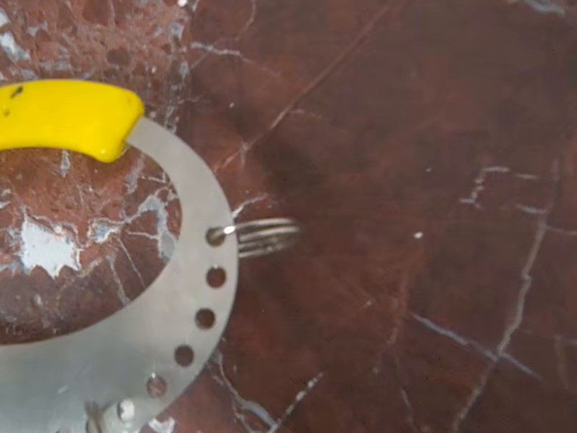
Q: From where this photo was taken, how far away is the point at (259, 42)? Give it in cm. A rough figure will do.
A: Depth: 15 cm.
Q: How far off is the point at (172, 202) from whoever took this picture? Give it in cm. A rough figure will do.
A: Maybe 14 cm.
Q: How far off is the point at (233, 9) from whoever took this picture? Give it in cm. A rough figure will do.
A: Roughly 15 cm from the viewpoint.
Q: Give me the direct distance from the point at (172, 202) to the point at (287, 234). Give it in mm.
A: Approximately 32 mm.
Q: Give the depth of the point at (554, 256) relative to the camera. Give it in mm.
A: It's about 144 mm away.
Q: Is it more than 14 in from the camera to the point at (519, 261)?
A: No
